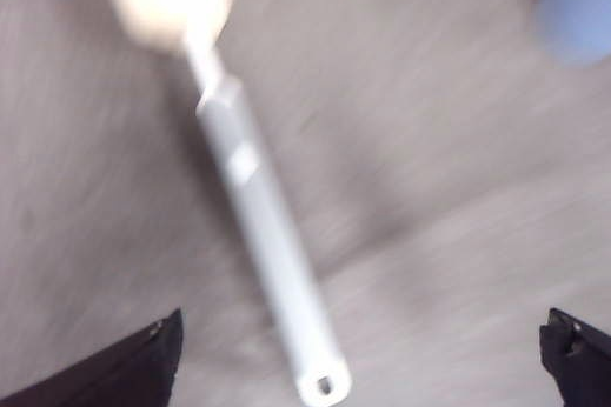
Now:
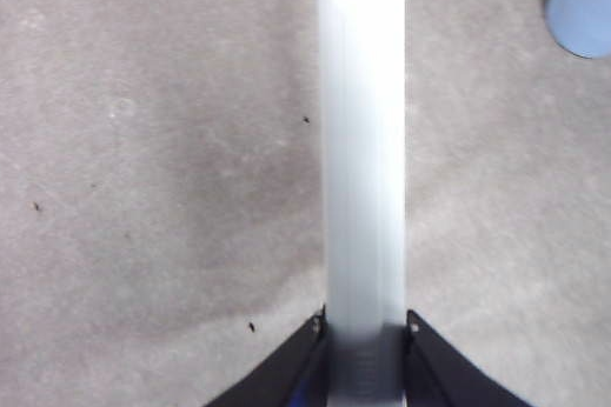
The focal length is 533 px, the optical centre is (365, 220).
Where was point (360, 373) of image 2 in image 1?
moved
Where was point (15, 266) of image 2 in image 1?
[8, 281]
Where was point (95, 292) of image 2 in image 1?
[97, 308]
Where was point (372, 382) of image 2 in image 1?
moved
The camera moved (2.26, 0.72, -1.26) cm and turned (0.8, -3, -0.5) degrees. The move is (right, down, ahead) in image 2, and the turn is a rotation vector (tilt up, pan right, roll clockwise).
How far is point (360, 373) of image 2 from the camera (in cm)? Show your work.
In image 1: it moved, so can't triangulate
Depth by eye ≈ 11.5 cm
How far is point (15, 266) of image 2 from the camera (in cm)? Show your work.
In image 1: (8, 281)
Lens distortion: small
With the camera's turn undone = (8, 281) rotated by (-0.8, 3, 0.5) degrees = (46, 284)
Parallax in x = 46 - 15 = 31 px
Pixels from centre = 46 - 365 = -319 px
Depth = (focal length × move right - pixels from centre × move ahead) / parallax = (533 × 2.26 - (-319) × (-1.26)) / 31 = (1204.58 - 401.94) / 31 = 802.64 / 31 = 25.9 cm
